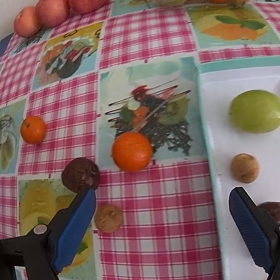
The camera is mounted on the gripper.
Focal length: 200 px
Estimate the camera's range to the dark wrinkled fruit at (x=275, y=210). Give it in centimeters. About 12.2 centimeters from the camera.
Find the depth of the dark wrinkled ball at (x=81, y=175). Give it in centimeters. The camera is 15.9 centimeters from the dark wrinkled ball at (x=81, y=175).
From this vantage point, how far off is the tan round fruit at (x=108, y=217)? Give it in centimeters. It's about 14.9 centimeters away.
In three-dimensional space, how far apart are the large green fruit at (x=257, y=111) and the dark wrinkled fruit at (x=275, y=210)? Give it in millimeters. Best guess: 80 millimeters.
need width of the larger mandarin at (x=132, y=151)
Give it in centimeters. Probably around 3.6 centimeters.
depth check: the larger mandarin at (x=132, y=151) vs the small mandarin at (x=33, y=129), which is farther The small mandarin is more distant.
